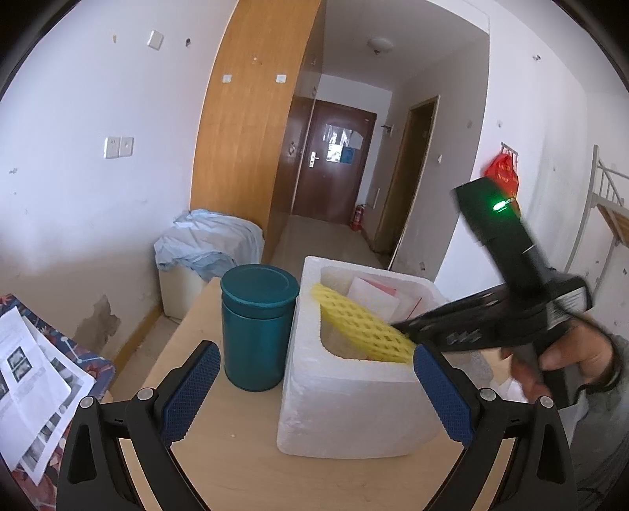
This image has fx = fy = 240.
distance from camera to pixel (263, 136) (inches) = 52.1
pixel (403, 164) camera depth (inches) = 102.3
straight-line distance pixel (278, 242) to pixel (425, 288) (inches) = 101.1
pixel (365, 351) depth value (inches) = 7.2
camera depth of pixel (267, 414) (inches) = 10.1
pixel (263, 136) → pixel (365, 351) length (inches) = 59.5
